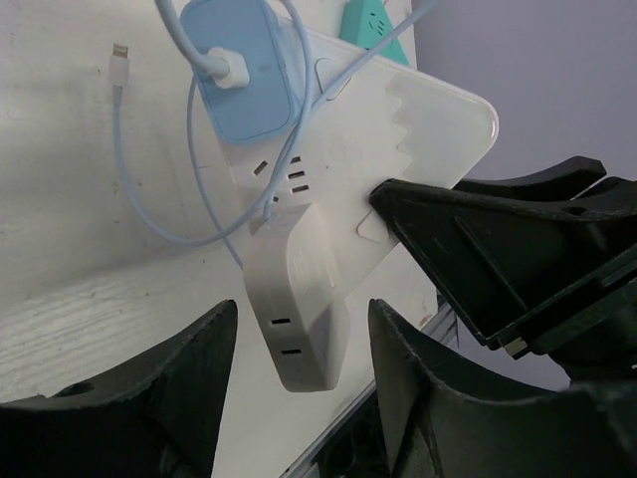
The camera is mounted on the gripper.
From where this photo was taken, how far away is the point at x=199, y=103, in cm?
About 27 cm.

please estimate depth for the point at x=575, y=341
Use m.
About 0.18 m.

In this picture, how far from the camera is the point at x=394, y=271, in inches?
About 20 in.

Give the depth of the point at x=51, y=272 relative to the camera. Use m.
About 0.20 m.

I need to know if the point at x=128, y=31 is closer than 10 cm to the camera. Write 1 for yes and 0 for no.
0

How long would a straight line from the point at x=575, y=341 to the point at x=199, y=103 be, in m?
About 0.27 m.

